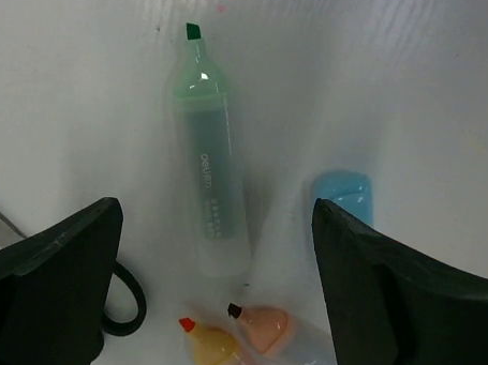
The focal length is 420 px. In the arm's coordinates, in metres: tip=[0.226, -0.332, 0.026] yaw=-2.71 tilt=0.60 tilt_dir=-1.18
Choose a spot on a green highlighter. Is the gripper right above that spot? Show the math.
Green highlighter: pixel (212, 179)
Where the gripper would land: (215, 187)
Offset right in the image ≈ -0.001 m
Offset up in the image ≈ 0.004 m
Image right, in the arm's axes = (cos(yaw), sin(yaw)) = (cos(-2.71), sin(-2.71)) = (-0.908, -0.418)
Image up, in the arm's axes = (-sin(yaw), cos(yaw)) = (0.418, -0.908)
Move = offset right * image right + offset up * image up = -0.001 * (-0.908, -0.418) + 0.004 * (0.418, -0.908) = (0.003, -0.003) m
New position = tip + move = (0.226, -0.332) + (0.003, -0.003) = (0.229, -0.335) m
Distance to move = sqrt(0.003^2 + (-0.003)^2) = 0.004 m
Lined up (within 0.02 m)? 0.004 < 0.02, so yes
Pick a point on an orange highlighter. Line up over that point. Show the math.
Orange highlighter: pixel (263, 324)
Where the gripper would land: (215, 187)
Offset right in the image ≈ 0.021 m
Offset up in the image ≈ -0.067 m
Image right, in the arm's axes = (cos(yaw), sin(yaw)) = (cos(-2.71), sin(-2.71)) = (-0.908, -0.418)
Image up, in the arm's axes = (-sin(yaw), cos(yaw)) = (0.418, -0.908)
Move = offset right * image right + offset up * image up = 0.021 * (-0.908, -0.418) + (-0.067) * (0.418, -0.908) = (-0.047, 0.052) m
New position = tip + move = (0.226, -0.332) + (-0.047, 0.052) = (0.179, -0.280) m
Distance to move = sqrt((-0.047)^2 + 0.052^2) = 0.070 m
Lined up before the move (within 0.02 m)? 0.070 >= 0.02, so no
